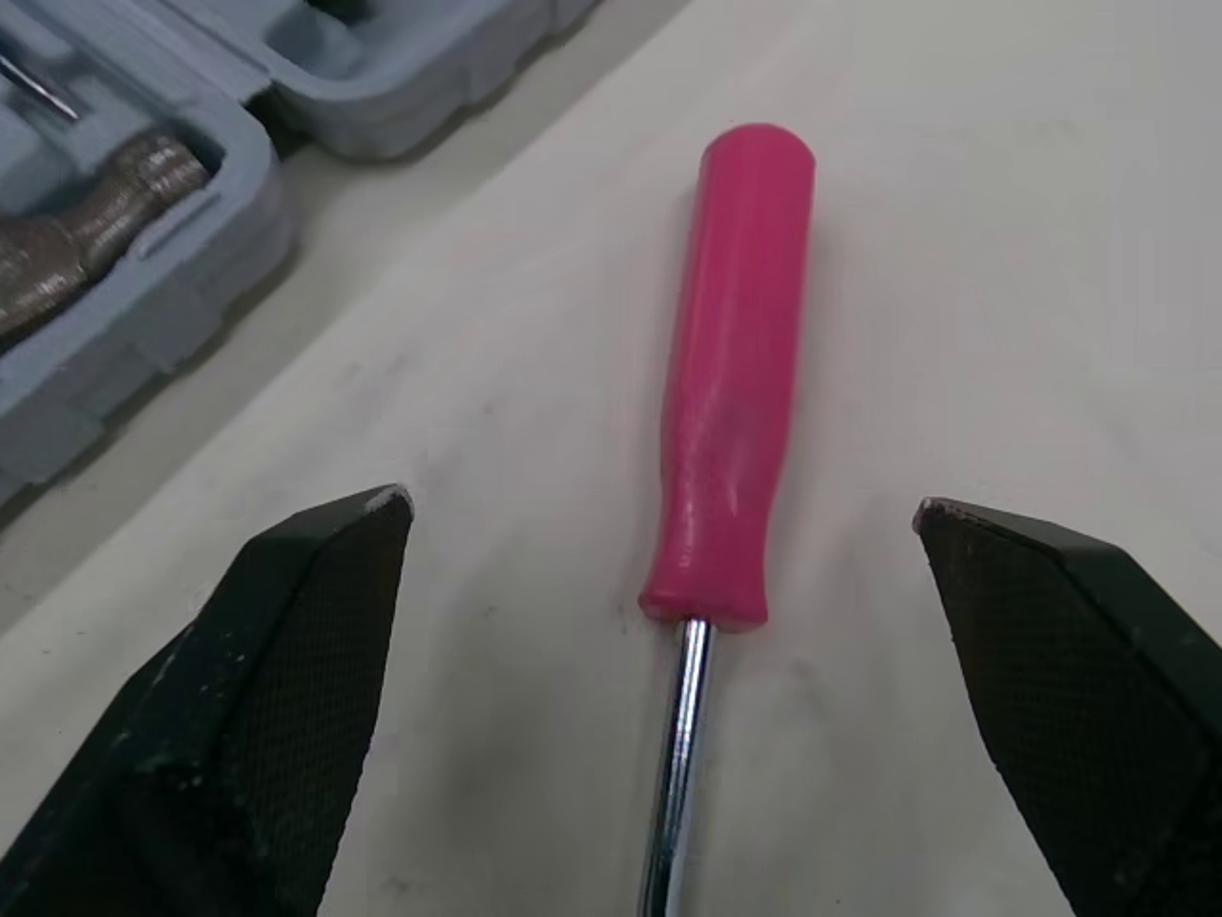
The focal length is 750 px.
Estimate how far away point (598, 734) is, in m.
0.109
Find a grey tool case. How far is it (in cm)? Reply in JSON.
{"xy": [149, 319], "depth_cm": 11.7}
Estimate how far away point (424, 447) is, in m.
0.126
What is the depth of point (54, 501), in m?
0.123
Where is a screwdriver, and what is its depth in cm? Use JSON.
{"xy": [728, 405], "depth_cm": 11.2}
